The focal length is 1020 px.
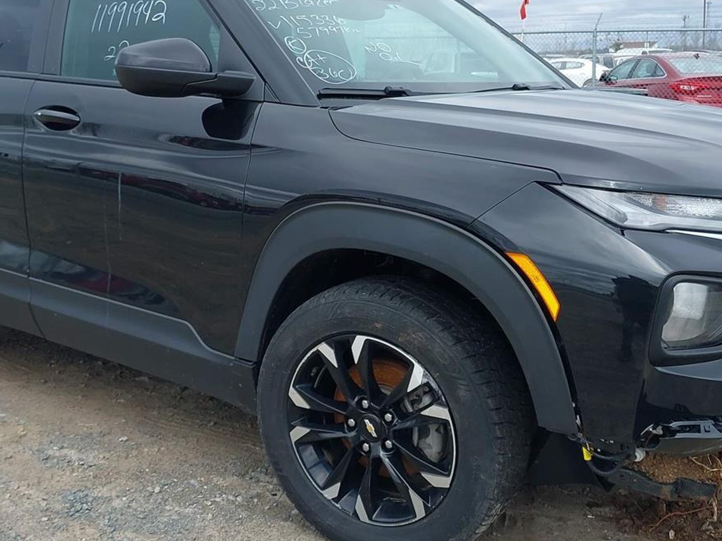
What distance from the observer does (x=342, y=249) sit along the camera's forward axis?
9.95 feet

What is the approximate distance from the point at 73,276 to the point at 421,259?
1545mm

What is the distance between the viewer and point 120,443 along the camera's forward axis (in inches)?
157

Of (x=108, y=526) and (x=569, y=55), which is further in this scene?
(x=569, y=55)

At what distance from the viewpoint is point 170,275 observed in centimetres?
340

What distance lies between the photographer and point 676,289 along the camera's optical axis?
2491 mm

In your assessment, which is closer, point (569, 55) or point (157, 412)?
point (157, 412)

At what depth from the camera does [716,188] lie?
2562 millimetres

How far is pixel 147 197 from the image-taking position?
3.40m

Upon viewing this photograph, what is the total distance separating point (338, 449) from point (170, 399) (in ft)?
4.90

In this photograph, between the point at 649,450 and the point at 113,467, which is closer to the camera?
the point at 649,450

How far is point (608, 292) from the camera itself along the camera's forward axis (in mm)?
2514

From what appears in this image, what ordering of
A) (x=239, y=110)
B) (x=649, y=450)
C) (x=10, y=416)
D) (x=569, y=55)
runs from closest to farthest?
1. (x=649, y=450)
2. (x=239, y=110)
3. (x=10, y=416)
4. (x=569, y=55)

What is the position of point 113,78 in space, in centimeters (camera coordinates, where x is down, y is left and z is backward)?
(-69, 89, -363)

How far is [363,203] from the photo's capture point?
2.89m

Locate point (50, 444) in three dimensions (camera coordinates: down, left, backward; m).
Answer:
(0.67, 1.20, -3.98)

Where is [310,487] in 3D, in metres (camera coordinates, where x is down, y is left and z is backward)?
(0.66, 0.16, -3.16)

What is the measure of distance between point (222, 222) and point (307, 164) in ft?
1.24

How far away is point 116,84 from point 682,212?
2.04 metres

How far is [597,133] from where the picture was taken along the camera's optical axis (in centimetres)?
281

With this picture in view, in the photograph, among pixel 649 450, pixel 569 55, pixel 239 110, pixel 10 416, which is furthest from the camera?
pixel 569 55

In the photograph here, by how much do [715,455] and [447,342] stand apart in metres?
1.13

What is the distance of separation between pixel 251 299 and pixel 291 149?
49 centimetres
